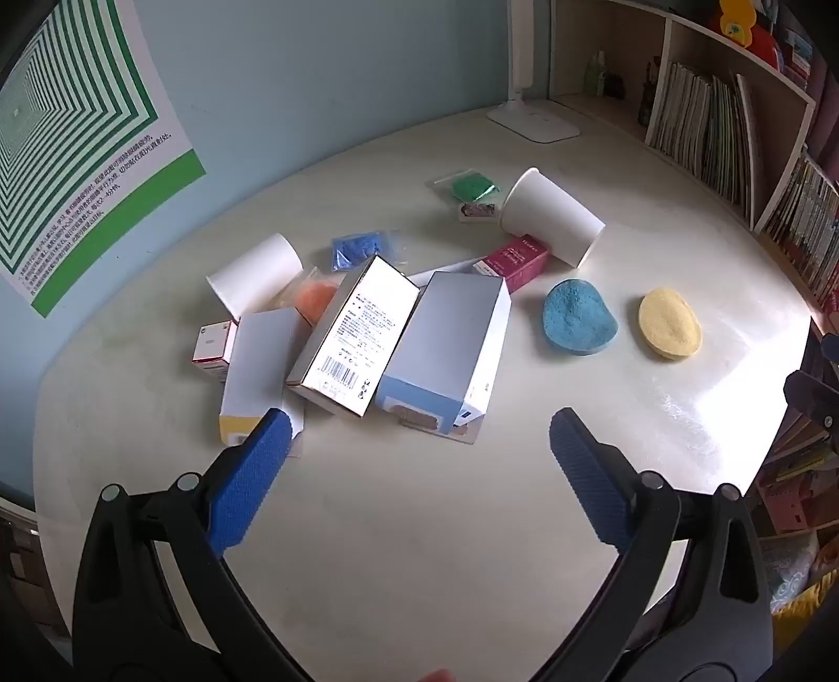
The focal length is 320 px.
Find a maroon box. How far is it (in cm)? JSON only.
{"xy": [523, 259], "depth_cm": 26.6}
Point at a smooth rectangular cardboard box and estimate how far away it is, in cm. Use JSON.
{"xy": [339, 368], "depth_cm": 20.5}
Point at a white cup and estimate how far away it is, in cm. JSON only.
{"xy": [540, 209], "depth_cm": 26.0}
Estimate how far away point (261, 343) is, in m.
0.245
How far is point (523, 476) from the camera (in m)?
0.202
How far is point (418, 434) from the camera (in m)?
0.229
